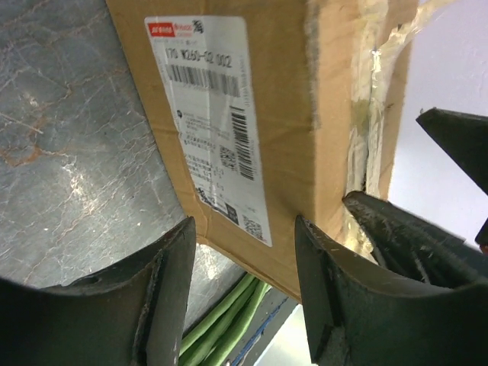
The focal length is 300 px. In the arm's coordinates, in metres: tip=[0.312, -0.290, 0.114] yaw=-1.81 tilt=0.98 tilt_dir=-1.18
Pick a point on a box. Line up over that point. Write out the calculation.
Box: at (245, 81)
Spot straight below the gripper: (132, 179)
Offset right in the image: about 0.000 m
Offset up in the image: about 0.067 m
Image right, in the arm's axes = (cos(yaw), sin(yaw)) = (cos(-1.81), sin(-1.81)) = (-0.237, -0.972)
Image up, in the arm's axes = (-sin(yaw), cos(yaw)) = (0.972, -0.237)
Move = offset right * image right + offset up * image up = 0.000 * (-0.237, -0.972) + 0.067 * (0.972, -0.237) = (0.065, -0.016) m
Target = tip + move = (0.312, -0.290) + (0.065, -0.016) = (0.377, -0.306) m
Distance to move = sqrt(0.065^2 + (-0.016)^2) = 0.067 m
Lined up to begin with (within 0.02 m)? 0.067 >= 0.02, so no
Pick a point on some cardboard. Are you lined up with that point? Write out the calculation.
Cardboard: at (302, 40)
Spot straight below the gripper: (132, 179)
Offset right in the image: about -0.006 m (as if seen from straight overhead; perspective puts the point's pixel right of the landing spot)
Offset up in the image: about 0.081 m
Image right, in the arm's axes = (cos(yaw), sin(yaw)) = (cos(-1.81), sin(-1.81)) = (-0.237, -0.972)
Image up, in the arm's axes = (-sin(yaw), cos(yaw)) = (0.972, -0.237)
Move = offset right * image right + offset up * image up = -0.006 * (-0.237, -0.972) + 0.081 * (0.972, -0.237) = (0.080, -0.013) m
Target = tip + move = (0.312, -0.290) + (0.080, -0.013) = (0.392, -0.303) m
Distance to move = sqrt(0.080^2 + (-0.013)^2) = 0.081 m
Lined up (within 0.02 m)? 0.081 >= 0.02, so no
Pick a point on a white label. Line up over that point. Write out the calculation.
White label: at (200, 51)
Spot straight below the gripper: (132, 179)
Offset right in the image: about -0.002 m
Offset up in the image: about 0.080 m
Image right, in the arm's axes = (cos(yaw), sin(yaw)) = (cos(-1.81), sin(-1.81)) = (-0.237, -0.972)
Image up, in the arm's axes = (-sin(yaw), cos(yaw)) = (0.972, -0.237)
Move = offset right * image right + offset up * image up = -0.002 * (-0.237, -0.972) + 0.080 * (0.972, -0.237) = (0.078, -0.017) m
Target = tip + move = (0.312, -0.290) + (0.078, -0.017) = (0.390, -0.307) m
Distance to move = sqrt(0.078^2 + (-0.017)^2) = 0.080 m
Lined up to begin with (within 0.02 m)? 0.080 >= 0.02, so no
